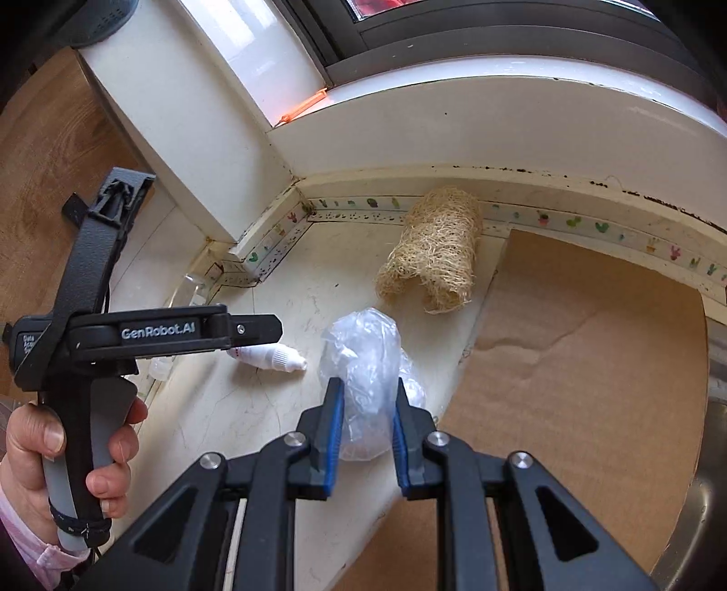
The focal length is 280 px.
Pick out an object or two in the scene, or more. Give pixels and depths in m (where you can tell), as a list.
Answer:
- orange lighter (302,106): 0.220 m
- loofah (436,254): 0.140 m
- steel sink (709,500)
- crumpled clear plastic bag (359,346)

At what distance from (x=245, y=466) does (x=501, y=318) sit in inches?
5.55

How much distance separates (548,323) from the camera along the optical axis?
0.129 m

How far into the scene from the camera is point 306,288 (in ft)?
0.784

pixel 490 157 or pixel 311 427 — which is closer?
pixel 311 427

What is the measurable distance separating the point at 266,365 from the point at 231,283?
15.8 cm

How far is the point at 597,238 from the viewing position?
142mm

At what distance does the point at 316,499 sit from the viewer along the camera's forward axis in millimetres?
65

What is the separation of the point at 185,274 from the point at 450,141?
326mm

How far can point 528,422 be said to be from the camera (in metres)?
0.109

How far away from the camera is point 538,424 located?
0.346ft

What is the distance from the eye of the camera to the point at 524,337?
0.431ft

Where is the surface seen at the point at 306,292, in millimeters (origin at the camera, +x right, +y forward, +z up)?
(-50, 235, 17)

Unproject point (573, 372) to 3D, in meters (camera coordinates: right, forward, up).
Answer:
(0.106, 0.109, -0.030)

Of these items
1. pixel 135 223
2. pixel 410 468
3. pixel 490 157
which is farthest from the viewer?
pixel 135 223

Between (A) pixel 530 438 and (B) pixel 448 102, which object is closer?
(A) pixel 530 438

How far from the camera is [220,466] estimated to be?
62 millimetres

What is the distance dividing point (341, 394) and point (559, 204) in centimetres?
18.4
